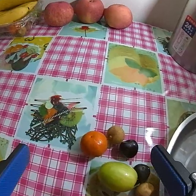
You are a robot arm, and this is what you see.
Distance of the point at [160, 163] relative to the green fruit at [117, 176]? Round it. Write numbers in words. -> Nine centimetres
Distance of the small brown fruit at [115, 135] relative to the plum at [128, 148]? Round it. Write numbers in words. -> Three centimetres
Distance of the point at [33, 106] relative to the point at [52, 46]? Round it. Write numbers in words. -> Fifteen centimetres
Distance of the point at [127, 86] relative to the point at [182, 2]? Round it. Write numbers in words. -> Thirty-two centimetres
